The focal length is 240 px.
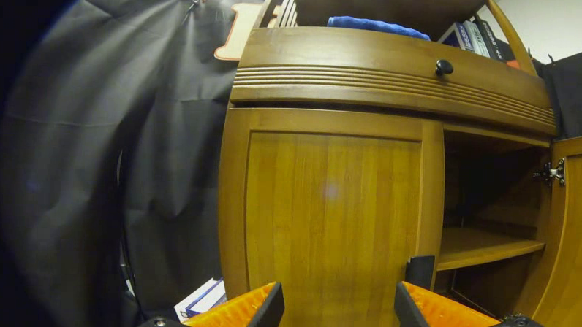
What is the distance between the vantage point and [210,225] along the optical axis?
2.069ft

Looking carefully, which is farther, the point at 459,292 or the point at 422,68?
the point at 459,292

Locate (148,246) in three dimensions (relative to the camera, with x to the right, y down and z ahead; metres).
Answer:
(-0.412, 0.242, 0.526)

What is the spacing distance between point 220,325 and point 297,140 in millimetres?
216

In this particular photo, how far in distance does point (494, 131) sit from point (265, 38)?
0.353 metres

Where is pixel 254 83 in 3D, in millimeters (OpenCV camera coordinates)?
(-48, -112, 273)

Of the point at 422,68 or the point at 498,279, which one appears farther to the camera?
the point at 498,279

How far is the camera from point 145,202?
1.760 ft

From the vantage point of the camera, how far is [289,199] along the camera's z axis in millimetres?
254

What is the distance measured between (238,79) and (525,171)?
0.535m

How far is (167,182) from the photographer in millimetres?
593

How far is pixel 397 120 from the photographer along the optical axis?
0.808ft

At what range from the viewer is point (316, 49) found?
27.1cm

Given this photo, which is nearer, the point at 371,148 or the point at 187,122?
the point at 371,148

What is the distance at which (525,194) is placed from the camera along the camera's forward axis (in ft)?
0.913

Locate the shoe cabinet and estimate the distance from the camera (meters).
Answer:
(386, 73), 0.252 meters

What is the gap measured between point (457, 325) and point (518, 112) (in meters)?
0.350

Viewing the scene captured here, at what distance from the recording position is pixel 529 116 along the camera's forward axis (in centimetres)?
20.9
